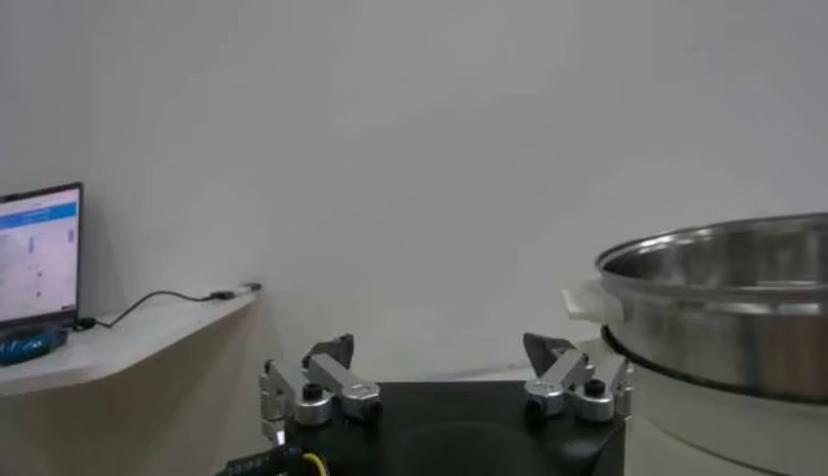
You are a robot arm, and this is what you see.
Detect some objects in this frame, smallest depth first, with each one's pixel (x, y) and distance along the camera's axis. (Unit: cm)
stainless steel pot: [741, 307]; 26.7 cm
blue object: [20, 347]; 48.8 cm
laptop: [40, 243]; 71.6 cm

